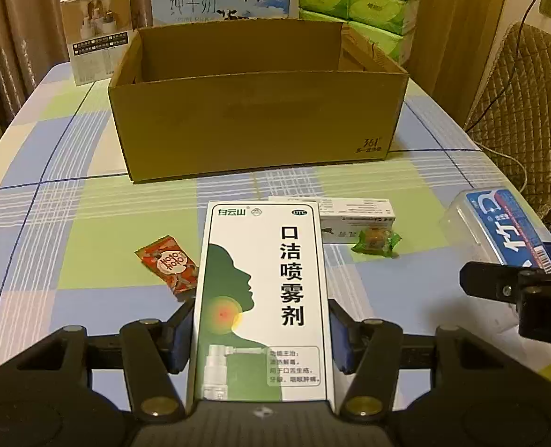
Which is closer to where the photo was taken from, the red snack packet at pixel [169, 266] or the quilted chair at pixel [544, 120]?
the red snack packet
Is the distance from the camera to the green candy at pixel [375, 242] greater than the distance to the small white product box at pixel [99, 32]? Answer yes or no.
no
Please report the distance between the lens and the open brown cardboard box at pixel [258, 111]. Measure in metres.
0.359 m
Which one's further back, the floss case at pixel [502, 223] or the point at [299, 350]?
the floss case at pixel [502, 223]
Which is farther from the spot the photo was taken from, the point at [111, 381] or the point at [207, 12]?
the point at [207, 12]
What distance is the point at [116, 46] from the camera at (metres)?
0.550 m
From the camera, how far is the point at [151, 397] (metres)?
0.063 m
Estimate how far from the lens the point at [13, 336] is. Measure in metres.
0.243 m
